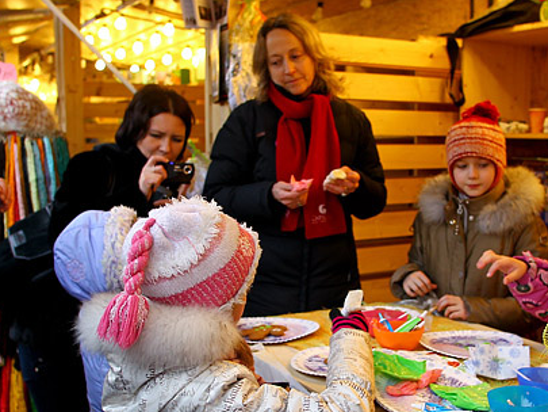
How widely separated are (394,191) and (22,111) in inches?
75.8

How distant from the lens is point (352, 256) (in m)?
2.67

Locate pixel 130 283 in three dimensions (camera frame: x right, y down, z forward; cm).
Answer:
(-27, 15, 123)

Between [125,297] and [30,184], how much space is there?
1.69 meters

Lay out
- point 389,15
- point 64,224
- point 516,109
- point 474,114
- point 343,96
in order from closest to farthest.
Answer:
1. point 64,224
2. point 474,114
3. point 343,96
4. point 516,109
5. point 389,15

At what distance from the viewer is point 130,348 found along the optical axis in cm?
128

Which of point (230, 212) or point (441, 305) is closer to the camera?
point (441, 305)

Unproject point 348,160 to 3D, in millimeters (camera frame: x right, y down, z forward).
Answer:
(319, -190, 2713)

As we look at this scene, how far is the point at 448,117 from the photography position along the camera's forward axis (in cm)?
378

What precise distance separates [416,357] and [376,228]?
192 cm

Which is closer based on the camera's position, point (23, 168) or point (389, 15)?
point (23, 168)

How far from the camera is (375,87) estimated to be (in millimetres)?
3470

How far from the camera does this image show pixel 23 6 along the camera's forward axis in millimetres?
5655

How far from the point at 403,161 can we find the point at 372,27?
218cm

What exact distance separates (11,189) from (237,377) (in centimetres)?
177

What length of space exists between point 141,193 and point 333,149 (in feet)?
2.63

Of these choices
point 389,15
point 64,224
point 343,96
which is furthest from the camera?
point 389,15

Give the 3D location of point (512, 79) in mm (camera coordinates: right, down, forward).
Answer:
(1433, -759, 3797)

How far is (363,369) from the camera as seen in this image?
134cm

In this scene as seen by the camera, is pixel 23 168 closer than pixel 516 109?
Yes

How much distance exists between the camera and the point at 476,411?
131 centimetres

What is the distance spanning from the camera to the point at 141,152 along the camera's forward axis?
2492mm

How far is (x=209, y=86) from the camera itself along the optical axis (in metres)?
3.56
